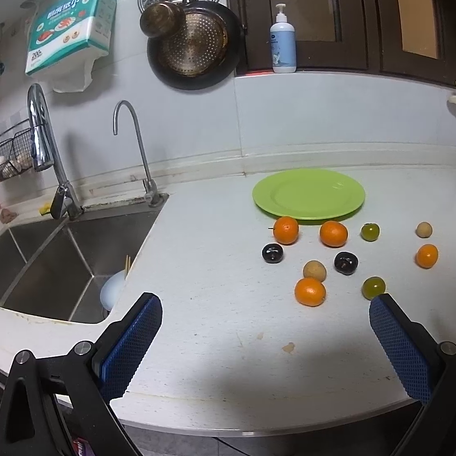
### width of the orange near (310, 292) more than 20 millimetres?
Yes.

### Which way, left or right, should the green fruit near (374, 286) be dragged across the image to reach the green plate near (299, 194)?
Left.

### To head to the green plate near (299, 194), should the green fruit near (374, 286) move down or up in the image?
Up.

